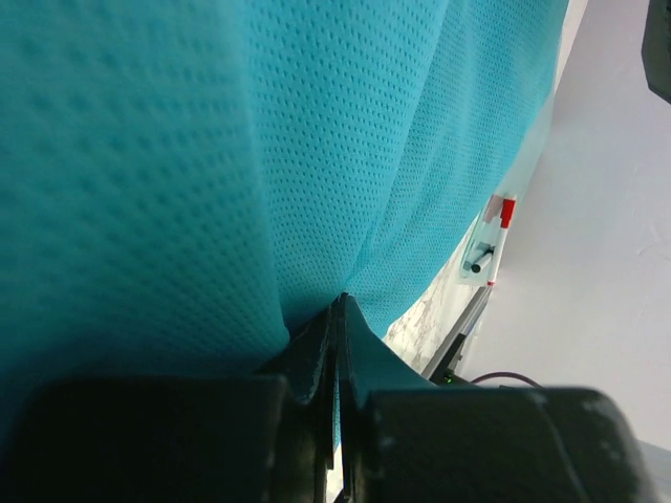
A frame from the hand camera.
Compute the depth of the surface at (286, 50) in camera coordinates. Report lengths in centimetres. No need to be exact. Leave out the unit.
8
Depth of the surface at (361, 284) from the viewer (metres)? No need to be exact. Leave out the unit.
0.15
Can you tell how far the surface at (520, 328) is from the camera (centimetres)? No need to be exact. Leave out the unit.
76
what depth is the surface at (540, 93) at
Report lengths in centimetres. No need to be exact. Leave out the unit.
17
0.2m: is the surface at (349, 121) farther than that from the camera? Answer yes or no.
No.
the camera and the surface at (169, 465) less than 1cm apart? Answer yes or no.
No.
